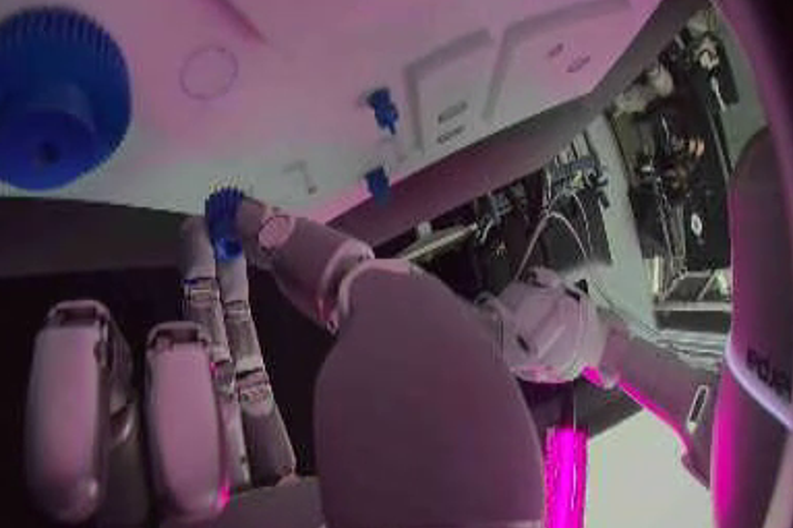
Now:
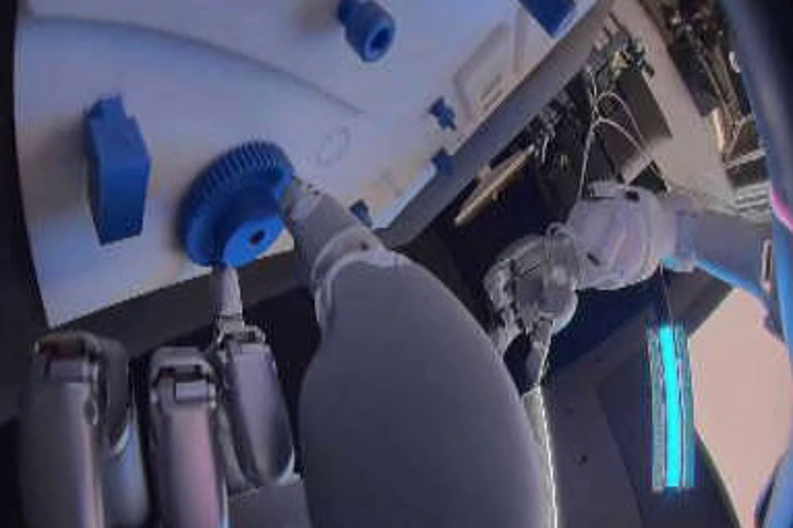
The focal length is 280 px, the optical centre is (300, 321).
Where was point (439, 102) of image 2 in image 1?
[384, 91]
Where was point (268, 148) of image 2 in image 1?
[88, 18]
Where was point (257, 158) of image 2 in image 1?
[63, 24]
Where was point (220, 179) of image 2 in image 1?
[5, 41]
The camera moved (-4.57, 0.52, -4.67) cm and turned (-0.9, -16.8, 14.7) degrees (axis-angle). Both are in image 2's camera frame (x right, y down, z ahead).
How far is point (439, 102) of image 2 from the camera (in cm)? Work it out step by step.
In image 1: (384, 91)
Lens distortion: too large to triangulate
Depth ≈ 16.9 cm
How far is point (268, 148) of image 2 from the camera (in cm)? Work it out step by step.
In image 1: (88, 18)
Lens distortion: too large to triangulate
Depth ≈ 11.0 cm
